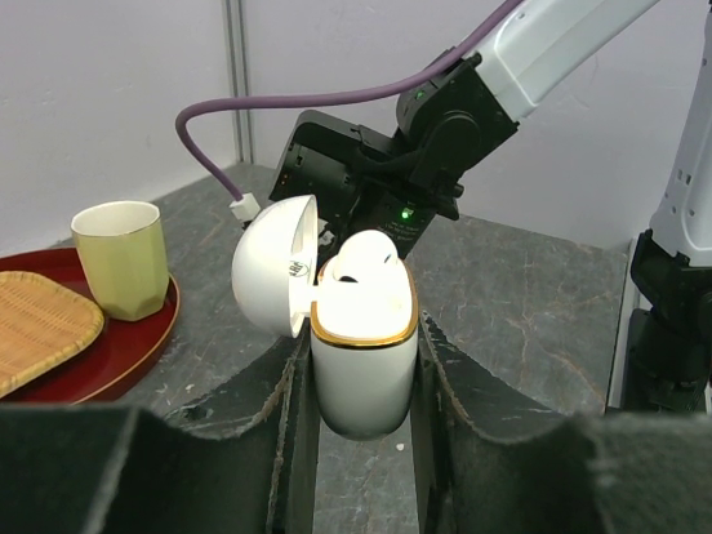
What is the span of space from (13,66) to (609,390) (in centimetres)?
77.7

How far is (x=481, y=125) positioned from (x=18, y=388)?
1.493ft

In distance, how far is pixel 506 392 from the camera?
87 millimetres

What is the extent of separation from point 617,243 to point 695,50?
0.915 feet

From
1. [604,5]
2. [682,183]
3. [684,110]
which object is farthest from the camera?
[684,110]

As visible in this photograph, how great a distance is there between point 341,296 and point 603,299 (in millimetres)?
593

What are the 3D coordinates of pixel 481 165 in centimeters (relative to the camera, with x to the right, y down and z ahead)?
(20.2, -16.3, 80.2)

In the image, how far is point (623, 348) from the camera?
0.537 metres

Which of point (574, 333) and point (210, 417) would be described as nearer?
point (210, 417)

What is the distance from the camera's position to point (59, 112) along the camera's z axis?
2.263ft

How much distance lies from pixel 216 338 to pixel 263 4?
622 millimetres

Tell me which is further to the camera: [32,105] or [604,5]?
[32,105]

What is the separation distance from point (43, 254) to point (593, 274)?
70.4 centimetres

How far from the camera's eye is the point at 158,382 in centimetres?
48.3

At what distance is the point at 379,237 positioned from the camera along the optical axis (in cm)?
12.9

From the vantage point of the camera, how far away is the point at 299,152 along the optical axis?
0.340 meters

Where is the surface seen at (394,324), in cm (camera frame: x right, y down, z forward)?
(0.8, 1.1, 10.1)

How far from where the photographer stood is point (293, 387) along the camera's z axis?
91 millimetres

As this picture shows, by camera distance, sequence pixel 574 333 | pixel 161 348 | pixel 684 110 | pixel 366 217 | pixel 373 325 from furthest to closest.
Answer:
pixel 684 110 > pixel 574 333 > pixel 161 348 > pixel 366 217 > pixel 373 325

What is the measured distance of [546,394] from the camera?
47.9cm

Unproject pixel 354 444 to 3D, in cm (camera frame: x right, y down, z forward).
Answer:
(-0.1, 14.8, 42.6)

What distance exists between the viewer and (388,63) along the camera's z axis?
2.638 ft

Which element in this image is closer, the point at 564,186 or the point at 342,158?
the point at 342,158
